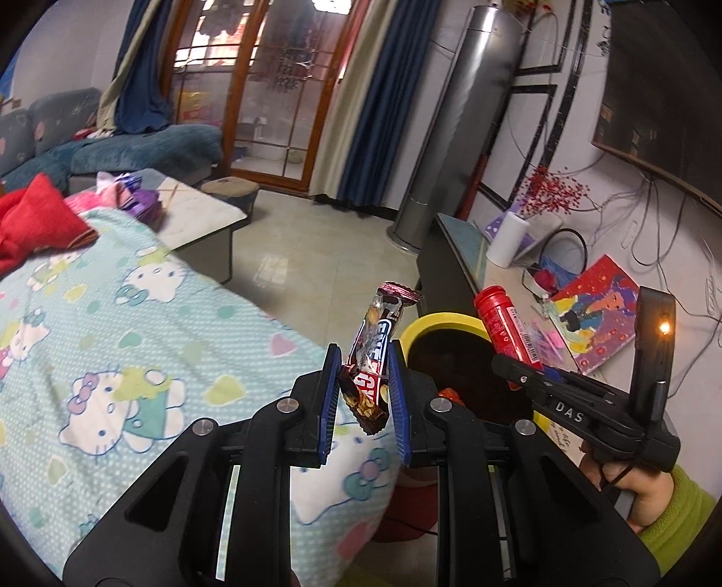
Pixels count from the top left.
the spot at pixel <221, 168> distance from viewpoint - 2.01m
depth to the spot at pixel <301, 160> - 2.09m
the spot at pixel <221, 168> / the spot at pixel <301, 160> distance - 0.71m
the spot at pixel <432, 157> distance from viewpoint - 1.53m
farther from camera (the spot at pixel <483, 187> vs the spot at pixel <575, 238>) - the spot at pixel <483, 187>
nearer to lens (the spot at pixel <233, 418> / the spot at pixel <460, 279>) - the spot at pixel <233, 418>
